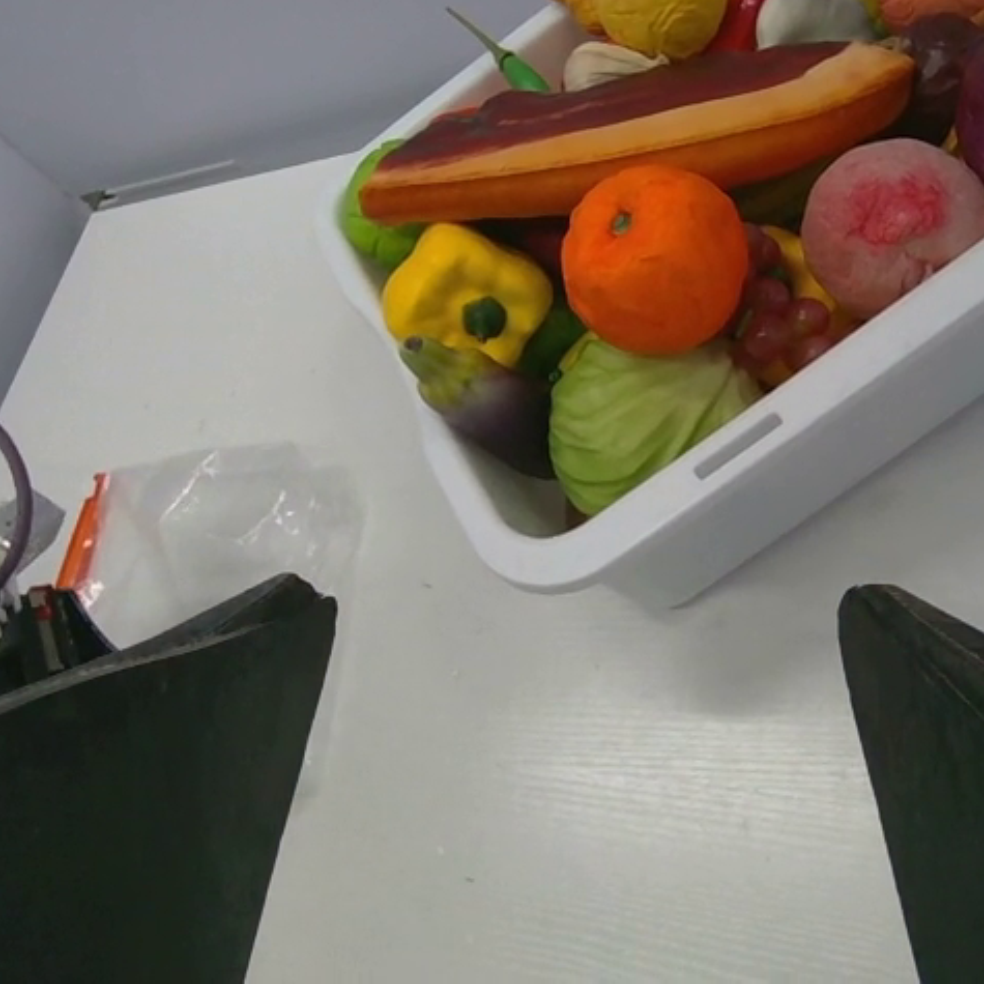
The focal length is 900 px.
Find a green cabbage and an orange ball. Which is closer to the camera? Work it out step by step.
Green cabbage: pixel (643, 404), depth ~ 36.6 cm
Orange ball: pixel (655, 249), depth ~ 32.2 cm
Compare the depths: 32.2 < 36.6
Closer: orange ball
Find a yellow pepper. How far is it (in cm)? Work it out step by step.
Position in the image: (471, 291)
Edge pixels: (401, 267), (531, 335)
Span in pixels = sqrt((531 - 401)**2 + (335 - 267)**2) = 147 px
Real span ~ 6.7 cm
Depth = focal length * real span / span in pixels = 900 * 6.7 / 147 = 41.0 cm
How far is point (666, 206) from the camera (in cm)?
32.5
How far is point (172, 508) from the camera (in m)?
0.658
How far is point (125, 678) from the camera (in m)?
0.094
